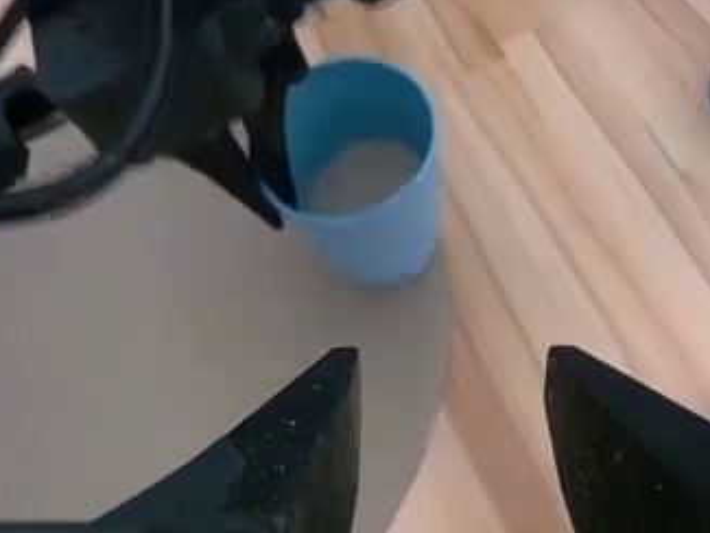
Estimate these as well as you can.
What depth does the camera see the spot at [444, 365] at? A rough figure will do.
35 cm.
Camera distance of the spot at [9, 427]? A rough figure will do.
37 cm.
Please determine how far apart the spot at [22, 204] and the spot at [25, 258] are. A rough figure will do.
26 cm.
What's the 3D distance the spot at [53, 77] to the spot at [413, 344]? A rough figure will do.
21 cm.
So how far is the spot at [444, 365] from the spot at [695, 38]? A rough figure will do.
25 cm.
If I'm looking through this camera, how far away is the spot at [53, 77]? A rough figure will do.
20 cm.
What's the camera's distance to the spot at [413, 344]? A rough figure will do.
36 cm.
